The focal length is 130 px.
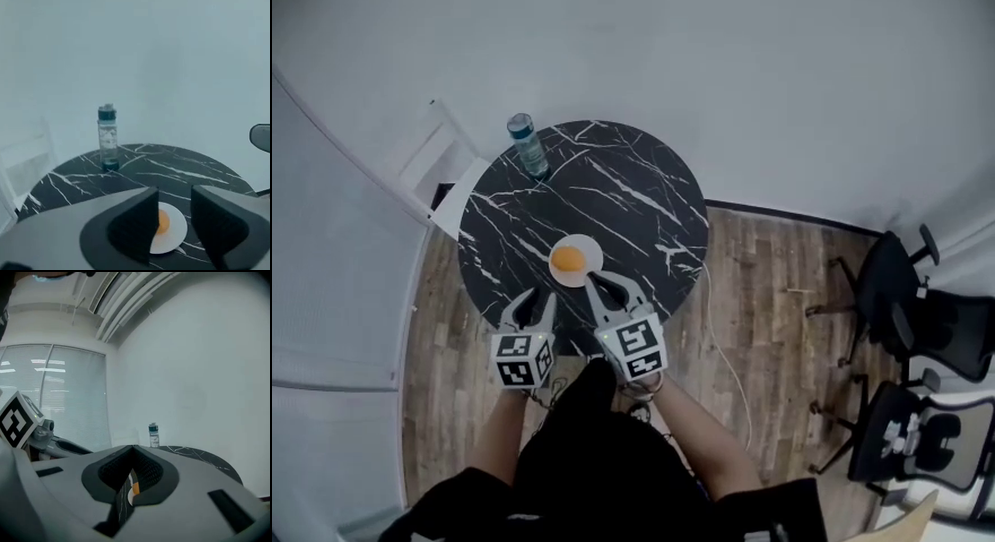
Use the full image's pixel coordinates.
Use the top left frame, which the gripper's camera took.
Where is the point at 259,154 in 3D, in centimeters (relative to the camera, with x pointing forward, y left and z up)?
(86.7, -106.5, -21.5)

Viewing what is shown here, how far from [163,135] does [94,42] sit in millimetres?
748

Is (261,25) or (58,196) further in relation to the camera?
(261,25)

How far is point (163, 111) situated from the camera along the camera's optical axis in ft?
2.779

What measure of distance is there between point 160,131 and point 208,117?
1.151 feet

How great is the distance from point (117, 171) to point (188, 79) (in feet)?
2.199

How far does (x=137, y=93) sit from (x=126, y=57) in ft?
0.760

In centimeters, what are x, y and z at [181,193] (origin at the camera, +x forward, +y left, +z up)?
(43.4, -15.0, -20.5)

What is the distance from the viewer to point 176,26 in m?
0.653

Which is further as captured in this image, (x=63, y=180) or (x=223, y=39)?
(x=223, y=39)

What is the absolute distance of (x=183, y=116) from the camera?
0.840 m

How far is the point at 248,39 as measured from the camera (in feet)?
1.915

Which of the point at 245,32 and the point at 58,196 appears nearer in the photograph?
the point at 58,196

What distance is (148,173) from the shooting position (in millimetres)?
553

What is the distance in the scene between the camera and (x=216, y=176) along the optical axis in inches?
19.42

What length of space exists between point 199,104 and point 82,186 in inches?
30.90

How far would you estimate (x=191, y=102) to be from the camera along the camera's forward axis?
80.4 centimetres

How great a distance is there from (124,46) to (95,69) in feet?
0.747

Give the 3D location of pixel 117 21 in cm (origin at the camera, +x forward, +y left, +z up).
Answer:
(69.0, 15.3, 68.0)

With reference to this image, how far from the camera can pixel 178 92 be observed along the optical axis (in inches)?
31.26

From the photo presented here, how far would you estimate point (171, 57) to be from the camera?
72.7 cm
